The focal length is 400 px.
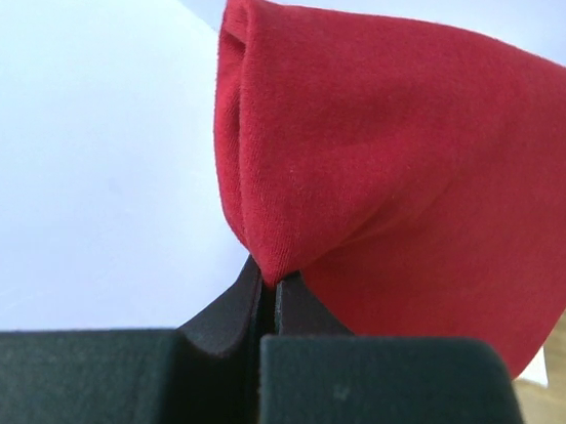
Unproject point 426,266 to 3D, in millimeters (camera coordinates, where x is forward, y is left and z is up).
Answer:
(160, -57, -22)

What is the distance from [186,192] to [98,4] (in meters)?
0.19

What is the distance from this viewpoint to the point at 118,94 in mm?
369

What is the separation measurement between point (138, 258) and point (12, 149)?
14.9 cm

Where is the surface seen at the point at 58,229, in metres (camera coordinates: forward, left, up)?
(0.350, 0.195, -0.016)

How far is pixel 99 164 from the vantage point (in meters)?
0.37

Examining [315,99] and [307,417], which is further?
[315,99]

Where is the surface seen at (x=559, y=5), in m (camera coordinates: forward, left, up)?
(0.257, -0.182, 0.136)

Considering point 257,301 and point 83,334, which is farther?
point 257,301

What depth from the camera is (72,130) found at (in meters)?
0.35

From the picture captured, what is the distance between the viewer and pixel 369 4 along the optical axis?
0.31 metres

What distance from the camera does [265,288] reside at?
0.356 ft

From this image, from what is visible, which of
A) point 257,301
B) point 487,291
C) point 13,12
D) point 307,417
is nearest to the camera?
point 307,417

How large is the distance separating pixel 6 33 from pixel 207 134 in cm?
19.6

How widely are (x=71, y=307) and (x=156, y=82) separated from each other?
22.7 centimetres

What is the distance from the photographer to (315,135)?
4.62 inches

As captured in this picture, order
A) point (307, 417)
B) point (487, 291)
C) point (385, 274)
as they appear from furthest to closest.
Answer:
1. point (487, 291)
2. point (385, 274)
3. point (307, 417)

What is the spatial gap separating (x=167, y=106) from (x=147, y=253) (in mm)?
152

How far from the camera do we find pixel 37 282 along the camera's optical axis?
344 mm

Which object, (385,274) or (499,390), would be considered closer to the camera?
(499,390)

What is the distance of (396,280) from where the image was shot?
6.15 inches

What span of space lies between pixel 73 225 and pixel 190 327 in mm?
324

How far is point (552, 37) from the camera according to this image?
0.29 m
